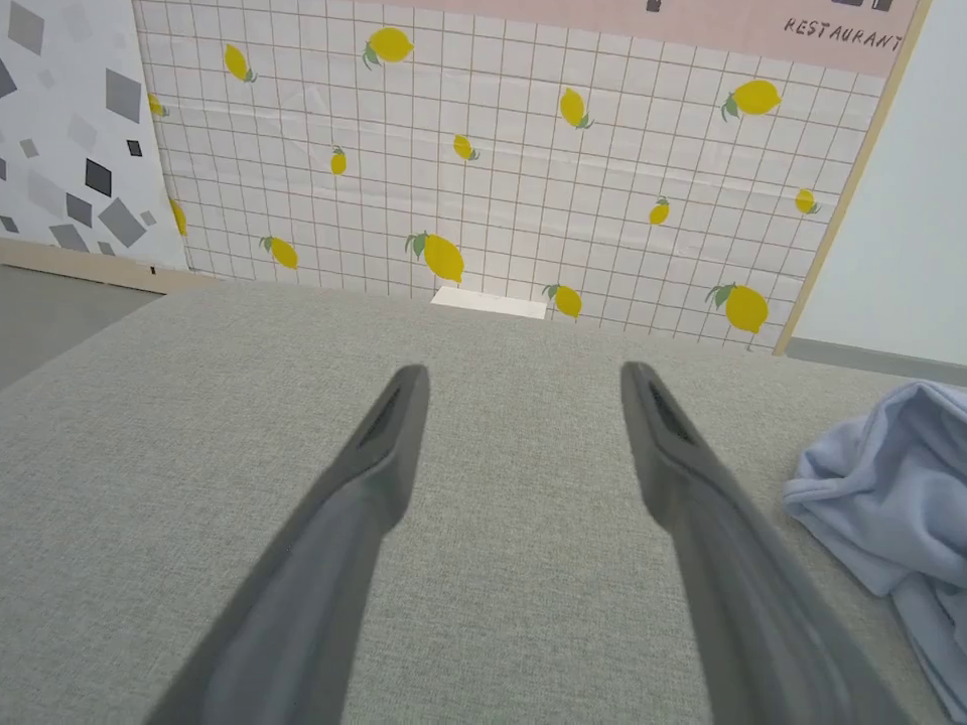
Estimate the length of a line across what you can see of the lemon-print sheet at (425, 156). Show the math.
True size ≈ 119.4 cm
Endpoints: (156, 120), (832, 212)
Apparent size = √((832 − 156)² + (212 − 120)²) = 682 px
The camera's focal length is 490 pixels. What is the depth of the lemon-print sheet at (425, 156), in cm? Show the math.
Distance from the camera = focal length × true size ÷ apparent size = 490 × 119.4 ÷ 682 = 85.8 cm
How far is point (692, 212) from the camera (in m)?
0.829
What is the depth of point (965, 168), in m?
0.882
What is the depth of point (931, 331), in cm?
104.3
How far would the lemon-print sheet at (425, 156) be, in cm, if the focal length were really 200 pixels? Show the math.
Distance from the camera = focal length × true size ÷ apparent size = 200 × 119.4 ÷ 682 = 35.0 cm
